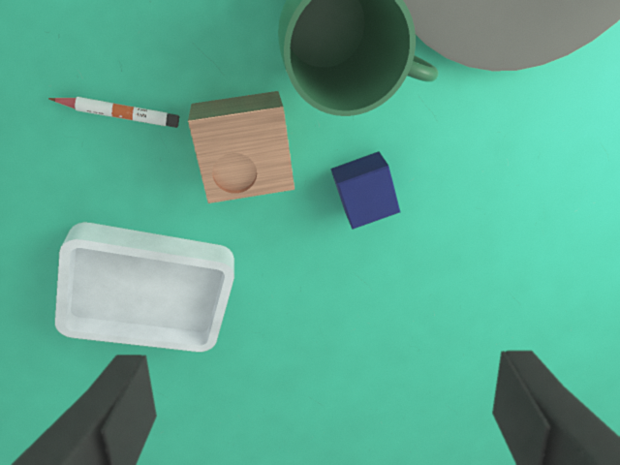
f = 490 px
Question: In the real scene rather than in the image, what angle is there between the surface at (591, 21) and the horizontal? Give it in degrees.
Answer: 19

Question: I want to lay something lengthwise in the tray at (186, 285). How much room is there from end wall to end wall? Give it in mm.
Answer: 134

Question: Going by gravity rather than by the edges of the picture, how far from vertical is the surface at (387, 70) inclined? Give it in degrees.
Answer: 1

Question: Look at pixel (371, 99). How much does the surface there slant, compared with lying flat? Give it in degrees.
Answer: 89

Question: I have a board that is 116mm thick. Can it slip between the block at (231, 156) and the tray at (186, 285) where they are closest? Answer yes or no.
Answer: no

